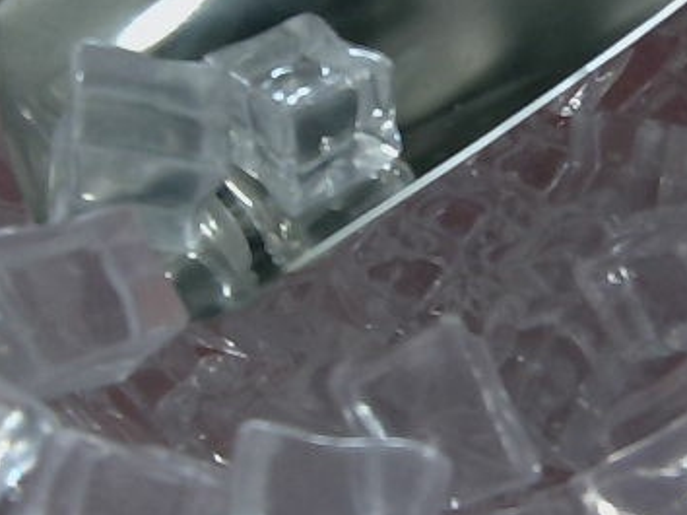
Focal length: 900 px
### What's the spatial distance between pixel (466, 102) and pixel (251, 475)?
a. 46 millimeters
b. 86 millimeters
b.

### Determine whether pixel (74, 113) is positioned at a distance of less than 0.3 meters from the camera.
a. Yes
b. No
a.

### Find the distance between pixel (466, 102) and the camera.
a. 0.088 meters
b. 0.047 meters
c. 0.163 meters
c.

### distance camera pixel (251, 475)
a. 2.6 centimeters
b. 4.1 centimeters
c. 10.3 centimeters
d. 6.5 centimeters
c.

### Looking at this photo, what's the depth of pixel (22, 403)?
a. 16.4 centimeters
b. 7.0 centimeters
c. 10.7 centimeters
c.

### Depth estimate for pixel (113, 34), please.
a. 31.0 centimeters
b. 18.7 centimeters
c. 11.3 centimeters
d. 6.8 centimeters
b.

